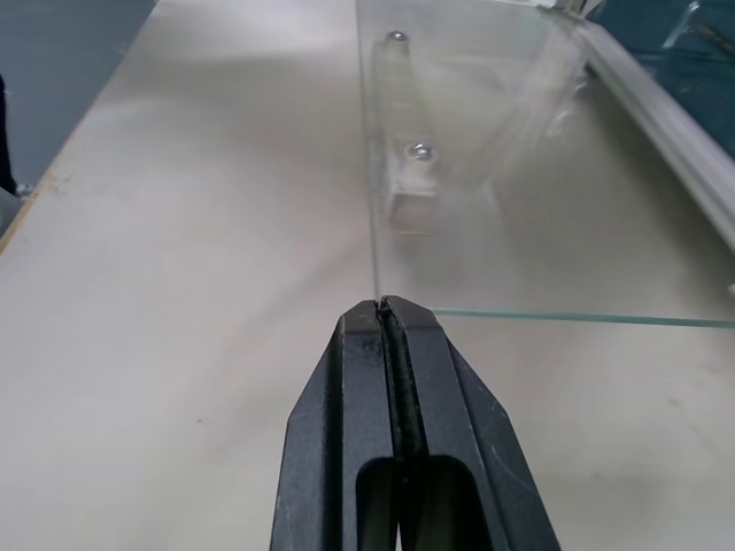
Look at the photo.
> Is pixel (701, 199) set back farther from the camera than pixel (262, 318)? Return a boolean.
True
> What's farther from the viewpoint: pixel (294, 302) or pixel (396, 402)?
Pixel (294, 302)
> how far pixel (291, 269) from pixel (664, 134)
17.6 centimetres
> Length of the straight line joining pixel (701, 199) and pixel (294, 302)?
16.6 centimetres
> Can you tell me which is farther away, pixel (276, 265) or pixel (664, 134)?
Pixel (664, 134)
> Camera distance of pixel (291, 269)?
17.0 centimetres
